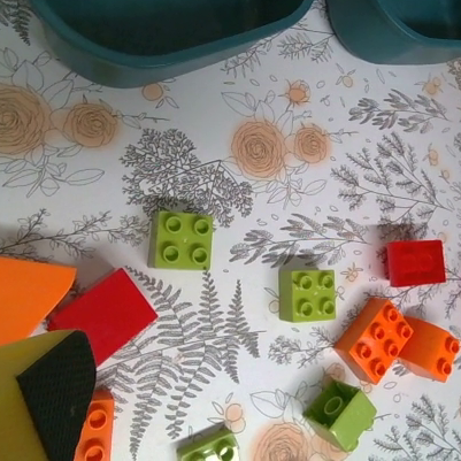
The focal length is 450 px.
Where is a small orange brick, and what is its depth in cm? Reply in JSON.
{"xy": [94, 444], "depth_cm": 21.3}
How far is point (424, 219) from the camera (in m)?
0.36
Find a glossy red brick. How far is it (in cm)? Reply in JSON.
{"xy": [414, 260], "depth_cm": 32.1}
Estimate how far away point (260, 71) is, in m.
0.31
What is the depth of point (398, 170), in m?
0.36
